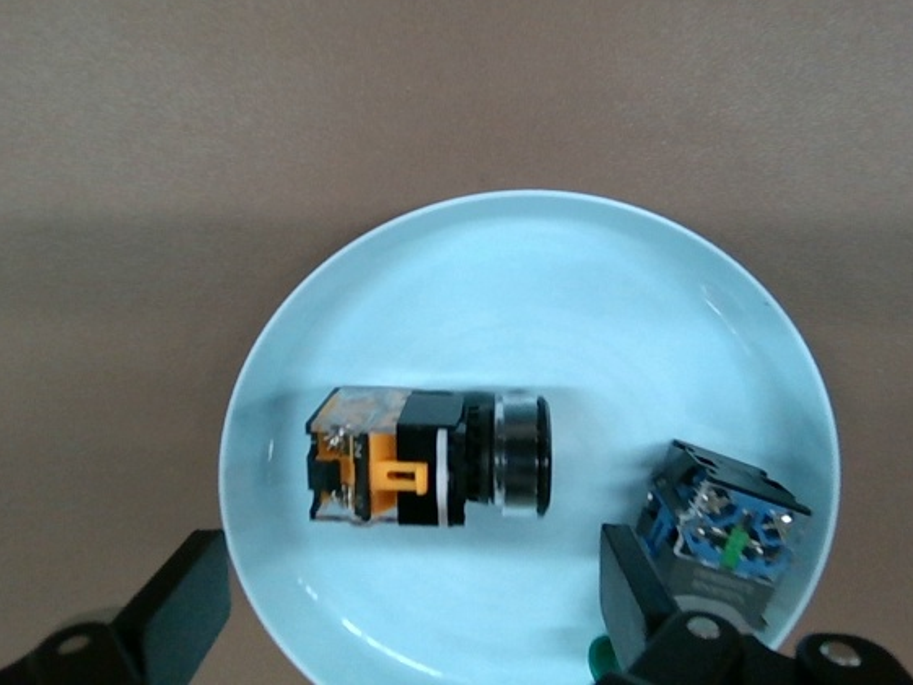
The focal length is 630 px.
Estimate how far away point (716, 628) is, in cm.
10.2
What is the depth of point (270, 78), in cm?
18.7
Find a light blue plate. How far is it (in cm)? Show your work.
Position in the image: (573, 298)
Opposite edges: (223, 438), (835, 438)
Span in pixels = 835 - 223 = 612 px
Physical span ≈ 18.2 cm
Distance from the camera = focal length * physical span / span in pixels = 630 * 18.2 / 612 = 18.7 cm
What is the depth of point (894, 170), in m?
0.186
